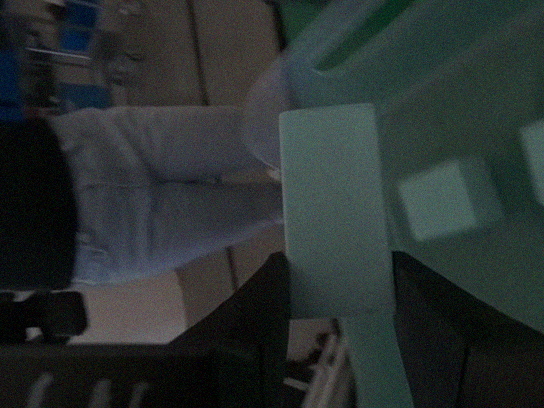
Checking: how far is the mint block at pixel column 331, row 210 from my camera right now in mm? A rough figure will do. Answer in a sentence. I'd say 96 millimeters.
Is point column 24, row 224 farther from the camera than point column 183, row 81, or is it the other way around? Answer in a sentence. It would be point column 183, row 81.
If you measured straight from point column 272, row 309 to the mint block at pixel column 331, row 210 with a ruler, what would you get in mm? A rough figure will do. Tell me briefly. 33 millimeters or so.
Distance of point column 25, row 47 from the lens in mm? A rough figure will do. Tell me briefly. 2723 millimeters from the camera.
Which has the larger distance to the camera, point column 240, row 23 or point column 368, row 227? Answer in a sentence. The farther one is point column 240, row 23.
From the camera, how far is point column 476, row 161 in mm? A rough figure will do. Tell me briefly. Maybe 158 millimeters.
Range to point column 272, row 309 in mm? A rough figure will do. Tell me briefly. Close to 74 millimeters.
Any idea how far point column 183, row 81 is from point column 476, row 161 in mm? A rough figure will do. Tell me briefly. Estimated: 2359 millimeters.
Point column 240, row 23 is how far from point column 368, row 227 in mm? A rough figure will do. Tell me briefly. approx 1865 millimeters
